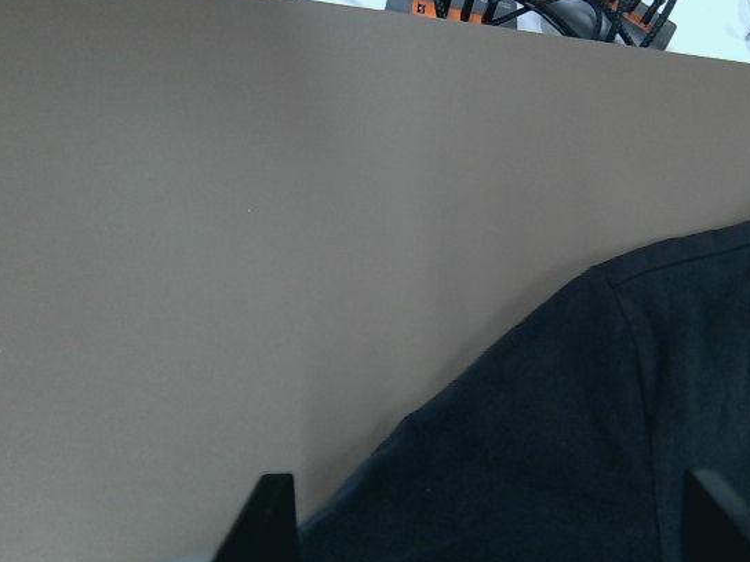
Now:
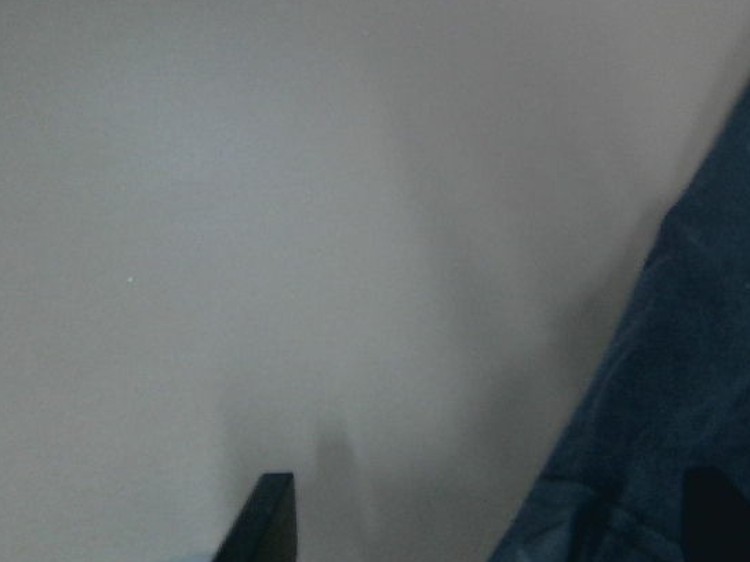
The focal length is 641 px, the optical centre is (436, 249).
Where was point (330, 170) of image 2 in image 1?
[204, 304]
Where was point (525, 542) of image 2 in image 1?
out of view
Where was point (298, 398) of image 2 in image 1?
[109, 477]
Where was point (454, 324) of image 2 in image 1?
[248, 454]
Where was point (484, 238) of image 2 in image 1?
[298, 393]
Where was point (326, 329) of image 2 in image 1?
[151, 430]
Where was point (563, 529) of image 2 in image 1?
out of view
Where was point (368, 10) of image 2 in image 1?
[285, 184]
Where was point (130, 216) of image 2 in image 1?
[40, 296]
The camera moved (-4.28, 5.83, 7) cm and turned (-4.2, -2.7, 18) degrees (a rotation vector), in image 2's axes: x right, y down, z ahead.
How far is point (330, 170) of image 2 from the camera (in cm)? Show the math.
Match in image 1: (204, 304)
Lens distortion: small
Corrected for the turn = (204, 304) rotated by (4.2, 2.7, -18) degrees = (259, 320)
Disparity in y = 320 - 170 = 150 px
Pixels from centre = 320 - 249 = 71 px
Depth = (focal length × move down - pixels from centre × move ahead) / disparity = (641 × 5.83 - 71 × 7) / 150 = (3737.03 - 497) / 150 = 3240.03 / 150 = 21.6 cm
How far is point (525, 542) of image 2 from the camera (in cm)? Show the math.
Match in image 1: out of view, so can't triangulate
Estimated depth ≈ 17.3 cm
